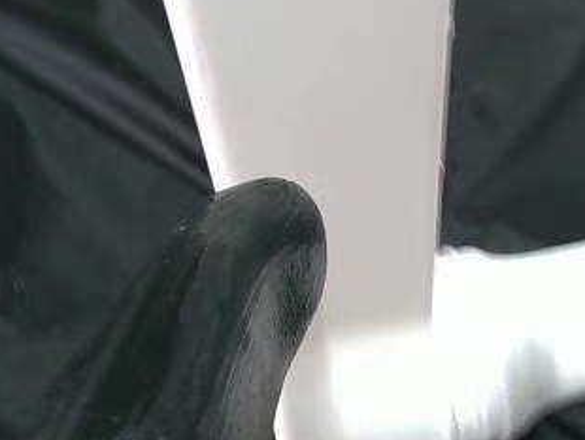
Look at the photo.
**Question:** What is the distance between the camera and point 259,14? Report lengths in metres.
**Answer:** 0.107 m

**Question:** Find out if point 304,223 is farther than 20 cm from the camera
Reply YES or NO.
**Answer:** NO

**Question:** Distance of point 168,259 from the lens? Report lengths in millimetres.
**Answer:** 77 mm

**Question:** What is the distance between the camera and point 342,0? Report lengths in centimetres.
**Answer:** 10.5 cm

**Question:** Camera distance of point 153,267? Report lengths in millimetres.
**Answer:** 76 mm

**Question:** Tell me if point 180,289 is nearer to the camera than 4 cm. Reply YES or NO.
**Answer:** NO

